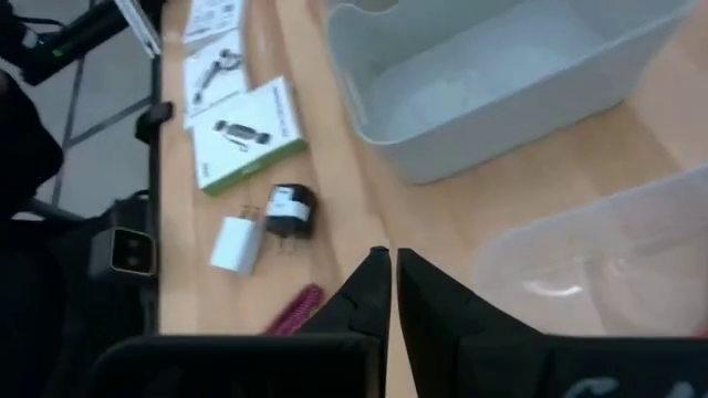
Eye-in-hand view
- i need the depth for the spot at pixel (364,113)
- around 31.0 cm
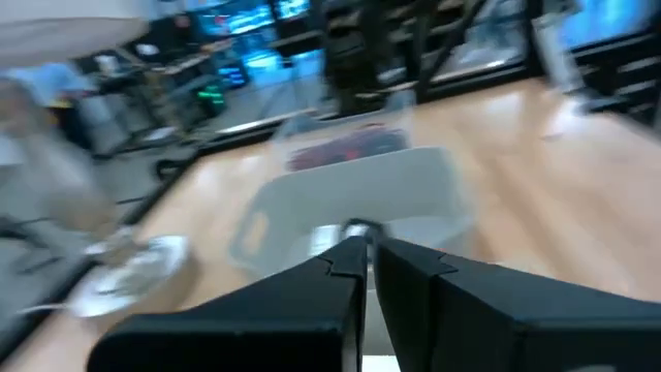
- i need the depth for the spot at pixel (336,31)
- around 45.1 cm
